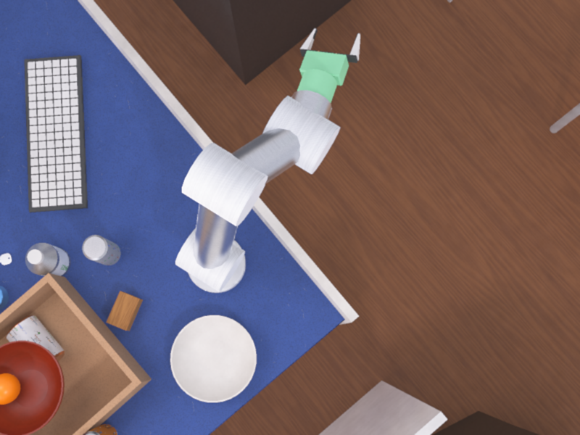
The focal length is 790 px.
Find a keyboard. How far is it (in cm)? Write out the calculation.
Pixel: (55, 134)
Opposite edges: (52, 57), (58, 210)
Span in the image = √((58 − 52)² + (210 − 57)²) = 153 px
True span ≈ 35.5 cm
Distance = focal length × true span ÷ span in the image = 790 × 35.5 ÷ 153 = 183.3 cm
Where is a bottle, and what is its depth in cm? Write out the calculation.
Pixel: (47, 259)
Opposite edges: (44, 276), (51, 245)
Span in the image = √((51 − 44)² + (276 − 245)²) = 32 px
True span ≈ 6.7 cm
Distance = focal length × true span ÷ span in the image = 790 × 6.7 ÷ 32 = 165.4 cm
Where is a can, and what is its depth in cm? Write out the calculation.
Pixel: (101, 250)
Opposite edges: (95, 261), (106, 239)
Span in the image = √((106 − 95)² + (261 − 239)²) = 25 px
True span ≈ 5.1 cm
Distance = focal length × true span ÷ span in the image = 790 × 5.1 ÷ 25 = 161.2 cm
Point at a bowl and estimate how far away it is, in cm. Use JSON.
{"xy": [34, 387], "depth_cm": 165.9}
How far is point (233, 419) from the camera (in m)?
2.63
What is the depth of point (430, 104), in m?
2.79
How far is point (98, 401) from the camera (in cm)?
172.8
